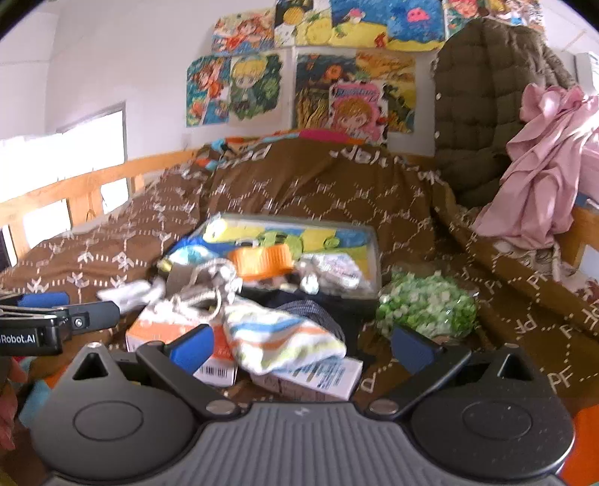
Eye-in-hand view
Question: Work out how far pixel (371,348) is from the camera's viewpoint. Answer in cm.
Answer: About 32.6 cm

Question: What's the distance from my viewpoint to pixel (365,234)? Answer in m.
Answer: About 0.588 m

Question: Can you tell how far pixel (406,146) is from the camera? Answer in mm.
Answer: About 1082 mm

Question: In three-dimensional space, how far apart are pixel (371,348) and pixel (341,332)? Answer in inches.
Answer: About 1.8 in

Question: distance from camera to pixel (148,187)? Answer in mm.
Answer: About 750 mm

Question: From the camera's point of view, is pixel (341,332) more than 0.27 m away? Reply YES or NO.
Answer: YES

